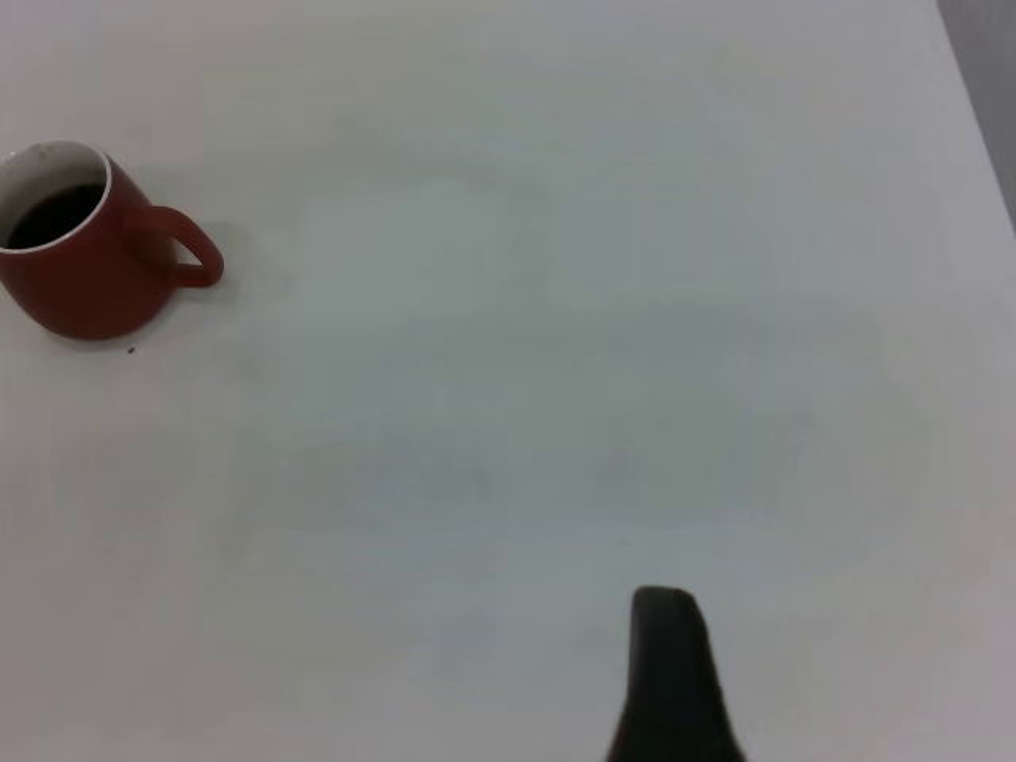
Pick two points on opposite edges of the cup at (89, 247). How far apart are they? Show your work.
True span: about 10.1 cm
Endpoints: (34, 321), (137, 185)
Apparent span = sqrt((137 - 34)^2 + (321 - 185)^2) = 171 px
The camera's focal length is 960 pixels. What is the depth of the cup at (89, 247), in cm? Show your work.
Depth = focal length * true span / apparent span = 960 * 10.1 / 171 = 56.7 cm
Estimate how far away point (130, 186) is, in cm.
54.7
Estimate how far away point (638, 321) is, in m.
0.575
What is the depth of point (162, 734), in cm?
46.8
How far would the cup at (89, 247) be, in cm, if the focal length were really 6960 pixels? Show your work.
Depth = focal length * true span / apparent span = 6960 * 10.1 / 171 = 411.1 cm
